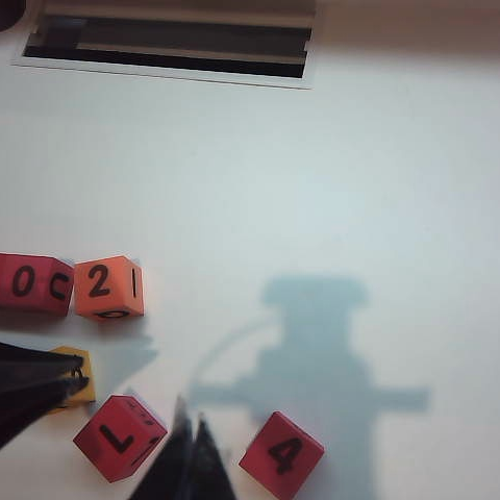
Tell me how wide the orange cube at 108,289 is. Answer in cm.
6.6 cm.
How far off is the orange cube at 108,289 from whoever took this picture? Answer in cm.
45.4 cm.
